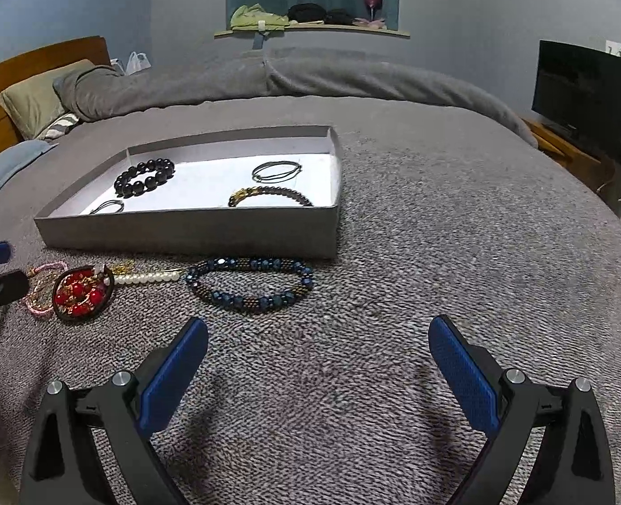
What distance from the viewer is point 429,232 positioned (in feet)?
0.613

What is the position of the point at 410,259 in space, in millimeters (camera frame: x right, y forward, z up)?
(64, 169, -5)

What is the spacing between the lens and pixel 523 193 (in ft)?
0.767

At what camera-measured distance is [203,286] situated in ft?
0.498

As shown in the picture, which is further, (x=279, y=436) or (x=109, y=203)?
(x=109, y=203)

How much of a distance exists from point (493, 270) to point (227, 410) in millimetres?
184

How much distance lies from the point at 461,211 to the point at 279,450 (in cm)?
21.7

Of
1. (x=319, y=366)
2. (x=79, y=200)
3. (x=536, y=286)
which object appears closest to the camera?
(x=319, y=366)

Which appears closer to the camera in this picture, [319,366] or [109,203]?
[319,366]

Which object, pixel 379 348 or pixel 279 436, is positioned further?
pixel 379 348

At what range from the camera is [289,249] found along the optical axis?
0.167 meters

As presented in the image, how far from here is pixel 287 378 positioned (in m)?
0.125

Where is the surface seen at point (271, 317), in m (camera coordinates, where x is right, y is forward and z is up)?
(-0.021, 0.147, -0.036)

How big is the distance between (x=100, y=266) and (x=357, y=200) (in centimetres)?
21.3

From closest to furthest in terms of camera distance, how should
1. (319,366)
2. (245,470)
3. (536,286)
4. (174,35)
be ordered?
(245,470) < (319,366) < (536,286) < (174,35)

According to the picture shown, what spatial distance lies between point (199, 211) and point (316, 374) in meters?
0.110

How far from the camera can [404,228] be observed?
0.627ft

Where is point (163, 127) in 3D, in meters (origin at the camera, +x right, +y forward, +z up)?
(-0.340, 0.522, 0.284)

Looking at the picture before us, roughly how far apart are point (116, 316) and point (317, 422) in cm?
13.4

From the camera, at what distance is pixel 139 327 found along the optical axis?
0.137 metres

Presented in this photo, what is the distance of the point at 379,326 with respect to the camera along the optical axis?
0.140m

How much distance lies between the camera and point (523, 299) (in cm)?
14.4

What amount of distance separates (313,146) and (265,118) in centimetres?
24.2
